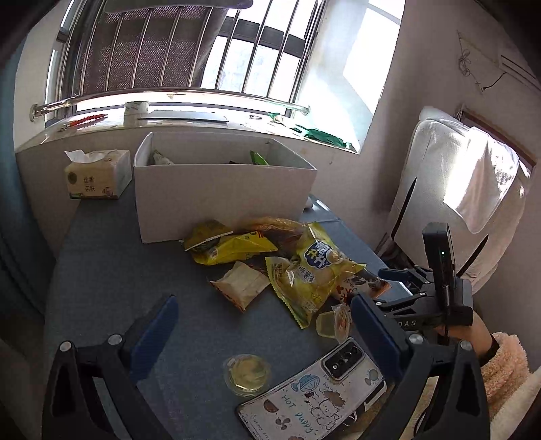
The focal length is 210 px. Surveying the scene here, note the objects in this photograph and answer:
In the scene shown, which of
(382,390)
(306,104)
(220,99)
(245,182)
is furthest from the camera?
(306,104)

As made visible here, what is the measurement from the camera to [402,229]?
786mm

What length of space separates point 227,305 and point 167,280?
0.271 ft

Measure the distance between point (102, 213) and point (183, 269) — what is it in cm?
20.9

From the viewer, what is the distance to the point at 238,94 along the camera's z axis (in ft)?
2.560

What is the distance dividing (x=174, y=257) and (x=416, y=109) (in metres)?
1.120

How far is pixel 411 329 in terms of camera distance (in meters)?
0.166

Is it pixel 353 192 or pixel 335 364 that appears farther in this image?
pixel 353 192

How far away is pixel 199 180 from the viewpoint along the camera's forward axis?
253 mm

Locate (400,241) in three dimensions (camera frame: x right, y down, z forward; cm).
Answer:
(62.8, 3.3, 83.4)

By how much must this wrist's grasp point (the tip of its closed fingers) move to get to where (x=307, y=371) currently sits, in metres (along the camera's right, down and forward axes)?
(0.042, 0.105, 0.048)

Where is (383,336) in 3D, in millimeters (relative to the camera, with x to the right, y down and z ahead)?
(50, 44, 71)

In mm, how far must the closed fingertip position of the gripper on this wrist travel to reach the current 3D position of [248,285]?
119

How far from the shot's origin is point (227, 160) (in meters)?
0.459

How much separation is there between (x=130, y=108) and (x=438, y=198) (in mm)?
1124

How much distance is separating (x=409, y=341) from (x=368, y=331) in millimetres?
26

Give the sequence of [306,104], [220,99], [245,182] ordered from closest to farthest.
[245,182]
[220,99]
[306,104]

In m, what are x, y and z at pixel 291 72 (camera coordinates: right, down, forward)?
(0.131, -0.863, 0.853)

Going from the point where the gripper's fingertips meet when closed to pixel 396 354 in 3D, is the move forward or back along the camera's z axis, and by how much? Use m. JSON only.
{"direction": "back", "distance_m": 0.071}

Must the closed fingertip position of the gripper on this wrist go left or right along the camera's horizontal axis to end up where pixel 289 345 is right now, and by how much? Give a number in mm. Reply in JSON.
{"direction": "right", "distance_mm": 26}

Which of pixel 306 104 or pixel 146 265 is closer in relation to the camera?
pixel 146 265

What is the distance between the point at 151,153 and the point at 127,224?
0.166 metres

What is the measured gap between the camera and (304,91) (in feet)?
3.100

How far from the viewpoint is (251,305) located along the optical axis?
0.242 m

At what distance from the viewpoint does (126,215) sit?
1.001 ft

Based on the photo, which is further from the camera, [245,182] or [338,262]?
[245,182]

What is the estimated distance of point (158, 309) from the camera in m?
0.087
